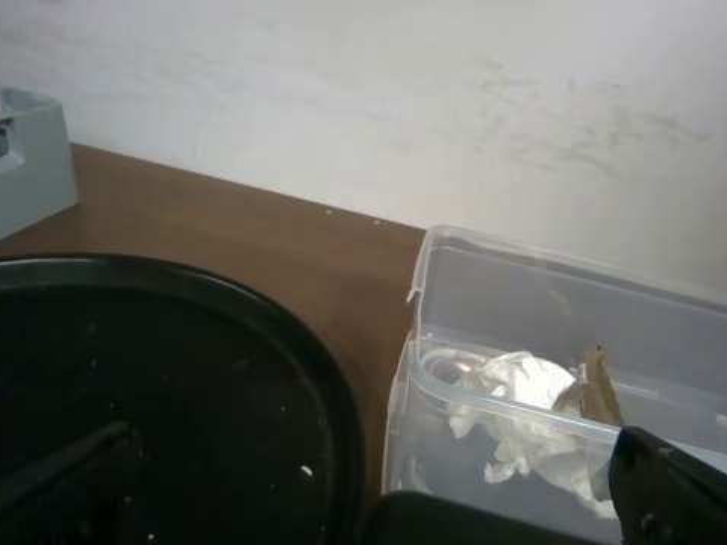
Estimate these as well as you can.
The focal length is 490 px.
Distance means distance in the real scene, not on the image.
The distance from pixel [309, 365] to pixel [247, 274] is 14.7 cm.
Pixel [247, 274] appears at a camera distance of 46.7 cm.
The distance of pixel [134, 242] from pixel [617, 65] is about 52.7 cm.
